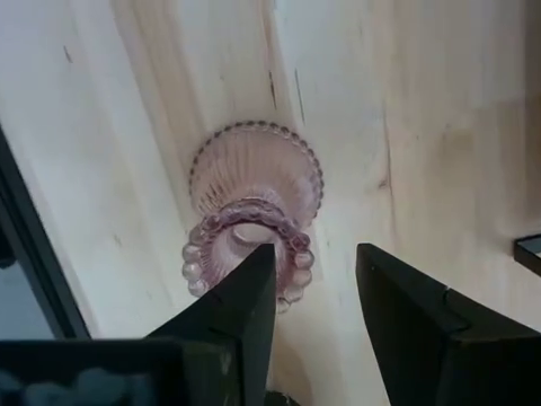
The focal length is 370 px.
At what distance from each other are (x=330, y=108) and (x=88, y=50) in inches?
4.68

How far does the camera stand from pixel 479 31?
0.173m

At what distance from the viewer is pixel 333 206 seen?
19.9cm

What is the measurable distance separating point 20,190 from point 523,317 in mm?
295

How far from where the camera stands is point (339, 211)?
0.654 feet

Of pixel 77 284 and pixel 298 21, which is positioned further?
pixel 77 284

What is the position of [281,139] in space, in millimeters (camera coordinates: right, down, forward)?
(6, -32, 186)

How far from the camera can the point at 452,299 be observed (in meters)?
0.072

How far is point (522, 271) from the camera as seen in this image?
0.209m

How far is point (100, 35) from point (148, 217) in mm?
90

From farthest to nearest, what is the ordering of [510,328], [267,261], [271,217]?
1. [271,217]
2. [267,261]
3. [510,328]

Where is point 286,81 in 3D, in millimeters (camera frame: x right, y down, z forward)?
(8, -59, 181)

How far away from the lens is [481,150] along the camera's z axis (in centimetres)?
19.0

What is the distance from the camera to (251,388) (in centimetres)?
6.8

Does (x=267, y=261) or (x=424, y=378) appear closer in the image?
(x=424, y=378)

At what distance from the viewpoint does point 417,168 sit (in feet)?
0.631

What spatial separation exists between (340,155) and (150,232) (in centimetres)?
11.0
